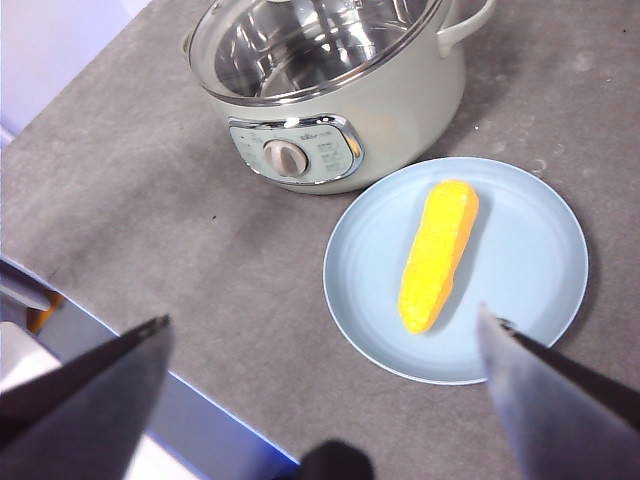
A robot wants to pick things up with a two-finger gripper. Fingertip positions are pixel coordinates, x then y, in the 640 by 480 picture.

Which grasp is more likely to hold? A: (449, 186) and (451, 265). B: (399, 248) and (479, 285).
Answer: B

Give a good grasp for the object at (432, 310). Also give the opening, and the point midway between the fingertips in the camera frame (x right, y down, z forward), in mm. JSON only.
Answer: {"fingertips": [[404, 256], [473, 273]], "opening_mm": 57, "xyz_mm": [90, 21, 368]}

